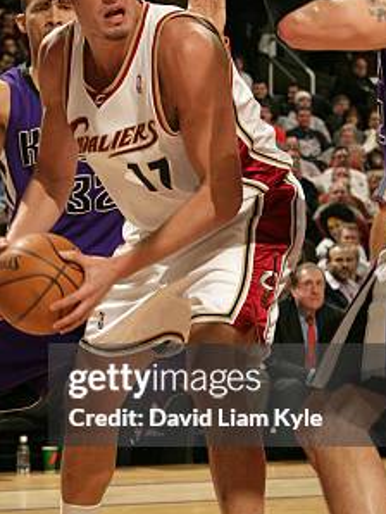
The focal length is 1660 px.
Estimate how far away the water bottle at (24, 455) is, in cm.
959.4
